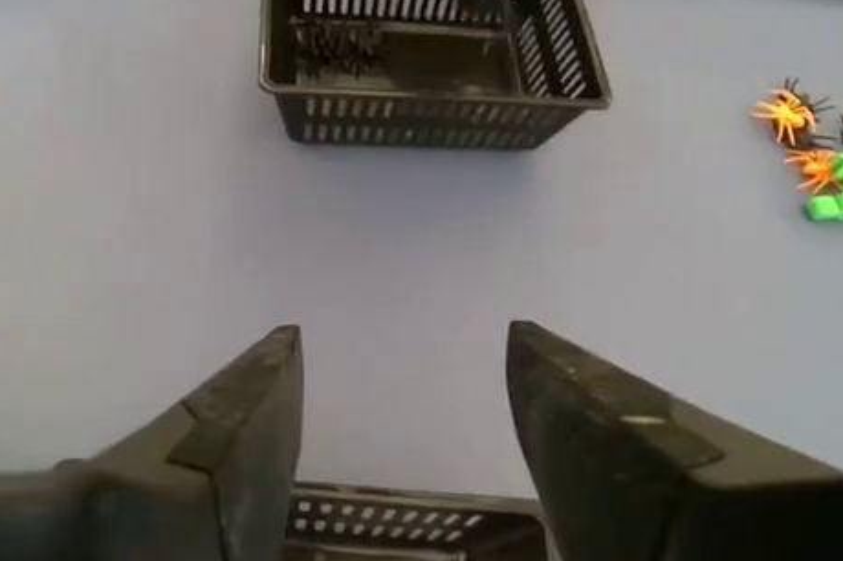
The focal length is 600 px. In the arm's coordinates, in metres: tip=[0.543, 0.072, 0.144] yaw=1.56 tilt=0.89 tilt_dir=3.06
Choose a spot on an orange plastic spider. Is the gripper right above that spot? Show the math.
Orange plastic spider: at (788, 112)
Spot straight below the gripper: (340, 491)
Error right in the picture ~ 0.251 m
Error up in the picture ~ 0.203 m
Picture right, in the arm's axes = (cos(yaw), sin(yaw)) = (cos(1.56), sin(1.56)) = (0.011, 1.000)
Picture up, in the arm's axes = (-sin(yaw), cos(yaw)) = (-1.000, 0.011)
Move = error right * picture right + error up * picture up = 0.251 * (0.011, 1.000) + 0.203 * (-1.000, 0.011) = (-0.200, 0.253) m
Target = tip + move = (0.543, 0.072) + (-0.200, 0.253) = (0.343, 0.325) m
Length of the move = sqrt((-0.200)**2 + 0.253**2) = 0.323 m
Lined up (within 0.02 m)? 0.323 >= 0.02, so no
